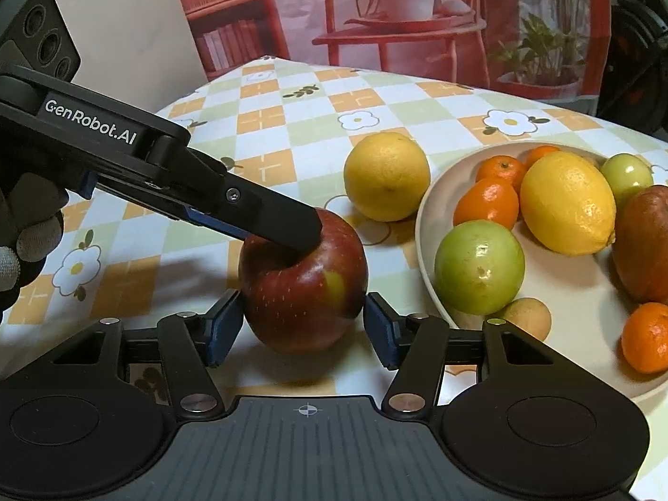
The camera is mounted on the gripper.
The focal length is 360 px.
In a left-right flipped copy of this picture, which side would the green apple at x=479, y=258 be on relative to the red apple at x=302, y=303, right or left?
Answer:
Left.
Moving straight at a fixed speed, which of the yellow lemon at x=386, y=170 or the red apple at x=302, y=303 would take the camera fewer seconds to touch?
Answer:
The red apple.
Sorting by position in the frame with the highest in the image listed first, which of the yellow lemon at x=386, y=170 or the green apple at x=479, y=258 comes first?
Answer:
The yellow lemon.
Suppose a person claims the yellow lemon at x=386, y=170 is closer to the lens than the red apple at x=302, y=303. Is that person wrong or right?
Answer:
Wrong.
